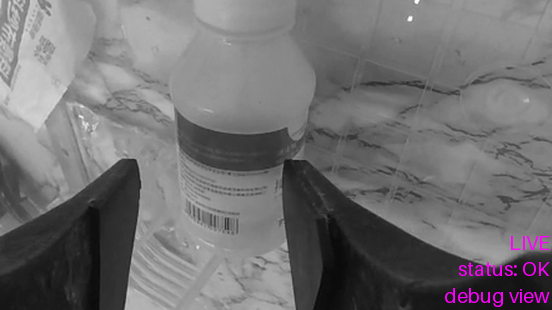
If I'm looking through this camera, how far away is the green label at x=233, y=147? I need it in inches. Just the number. 6
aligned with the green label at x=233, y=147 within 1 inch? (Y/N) Y
